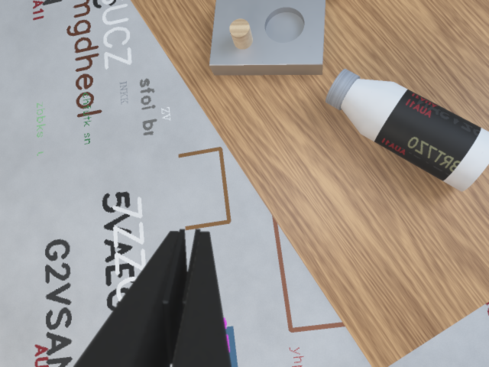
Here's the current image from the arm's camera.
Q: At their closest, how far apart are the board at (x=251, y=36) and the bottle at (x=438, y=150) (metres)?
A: 0.020 meters
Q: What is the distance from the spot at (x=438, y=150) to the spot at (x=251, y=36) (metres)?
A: 0.176 meters
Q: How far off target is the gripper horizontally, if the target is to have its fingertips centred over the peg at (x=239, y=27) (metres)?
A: 0.195 meters
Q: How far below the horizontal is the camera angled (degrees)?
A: 74°
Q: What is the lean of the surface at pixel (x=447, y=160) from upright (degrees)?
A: 46°
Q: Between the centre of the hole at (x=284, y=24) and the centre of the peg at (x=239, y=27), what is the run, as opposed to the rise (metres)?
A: 0.038 meters
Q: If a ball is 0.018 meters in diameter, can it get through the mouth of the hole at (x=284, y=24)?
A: yes
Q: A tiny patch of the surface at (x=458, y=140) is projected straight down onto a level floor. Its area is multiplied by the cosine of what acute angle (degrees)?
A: 4°
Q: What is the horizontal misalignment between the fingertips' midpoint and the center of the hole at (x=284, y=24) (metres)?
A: 0.206 meters
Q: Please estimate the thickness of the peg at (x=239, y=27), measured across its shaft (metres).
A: 0.017 meters
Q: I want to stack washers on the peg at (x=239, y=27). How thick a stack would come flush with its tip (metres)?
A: 0.019 meters
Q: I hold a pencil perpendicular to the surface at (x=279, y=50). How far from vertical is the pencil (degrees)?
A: 0°
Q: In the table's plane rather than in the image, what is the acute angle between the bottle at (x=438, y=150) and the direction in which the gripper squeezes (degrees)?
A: 35°
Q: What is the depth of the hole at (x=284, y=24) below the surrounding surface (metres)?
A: 0.007 meters
